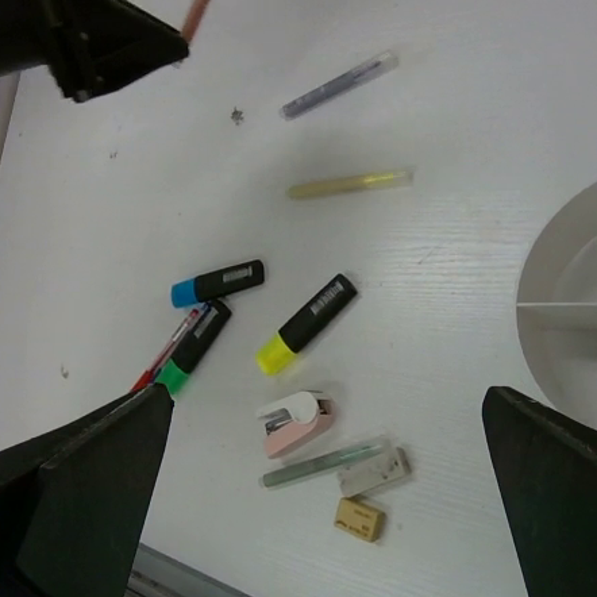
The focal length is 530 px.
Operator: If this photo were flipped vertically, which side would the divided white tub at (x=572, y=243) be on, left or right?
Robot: right
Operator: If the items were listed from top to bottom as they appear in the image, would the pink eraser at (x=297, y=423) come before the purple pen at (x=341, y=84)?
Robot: no
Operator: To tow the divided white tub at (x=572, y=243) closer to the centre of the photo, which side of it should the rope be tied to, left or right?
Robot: left
